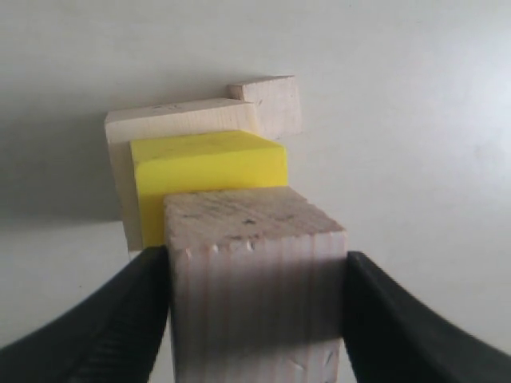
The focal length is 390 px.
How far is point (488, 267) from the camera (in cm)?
41.3
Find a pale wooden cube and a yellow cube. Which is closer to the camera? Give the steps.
Pale wooden cube: at (258, 255), depth ≈ 10.0 cm
Yellow cube: at (222, 159), depth ≈ 15.3 cm
Compare the depths: 10.0 < 15.3
Answer: pale wooden cube
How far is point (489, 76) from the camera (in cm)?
35.8
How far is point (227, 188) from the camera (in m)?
0.16
